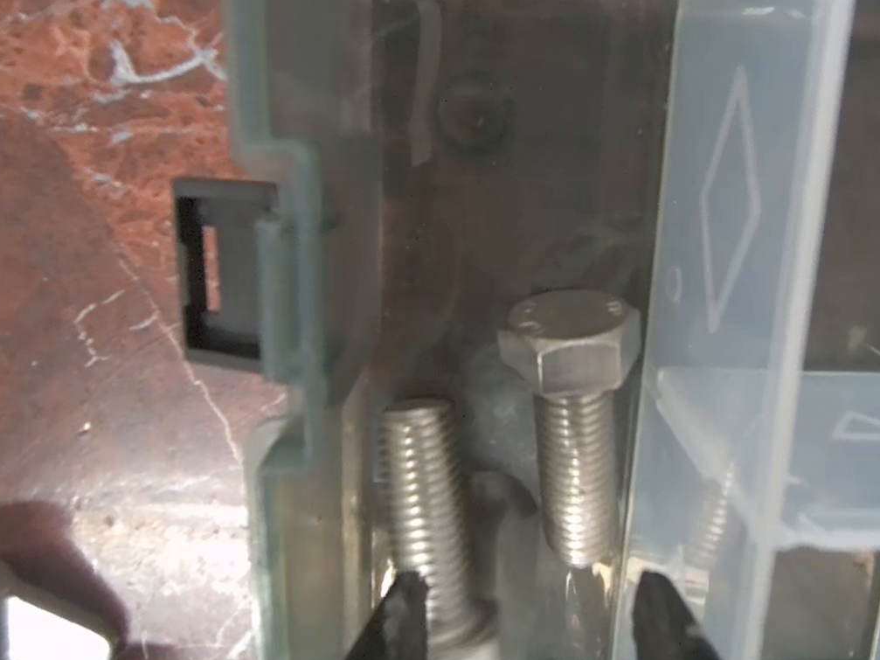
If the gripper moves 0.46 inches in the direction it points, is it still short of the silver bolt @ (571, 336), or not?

yes

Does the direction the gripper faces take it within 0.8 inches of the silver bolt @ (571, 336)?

no

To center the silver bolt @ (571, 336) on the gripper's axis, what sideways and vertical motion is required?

right 0.3 inches, up 1.2 inches

